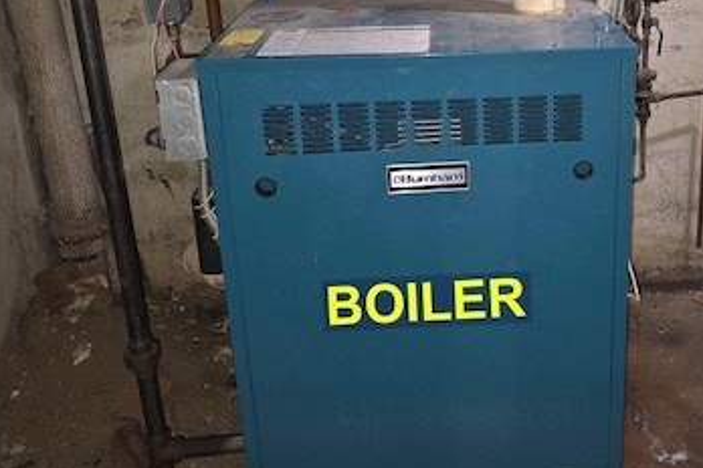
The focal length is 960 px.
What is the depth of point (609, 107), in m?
1.50
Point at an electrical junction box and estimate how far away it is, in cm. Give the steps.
Pixel: (180, 111)
Edge pixels: (174, 59), (186, 158)
Span in the image = sqrt((186 - 174)^2 + (158 - 59)^2) = 100 px
Real span ≈ 15.2 cm
Distance = focal length * real span / span in the image = 960 * 15.2 / 100 = 145.9 cm
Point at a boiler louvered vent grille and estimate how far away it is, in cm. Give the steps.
Pixel: (423, 126)
Edge pixels: (265, 130), (580, 118)
Span in the image = sqrt((580 - 265)^2 + (130 - 118)^2) = 315 px
Real span ≈ 48.2 cm
Distance = focal length * real span / span in the image = 960 * 48.2 / 315 = 146.9 cm
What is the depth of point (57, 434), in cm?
220.8
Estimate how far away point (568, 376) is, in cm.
164.4
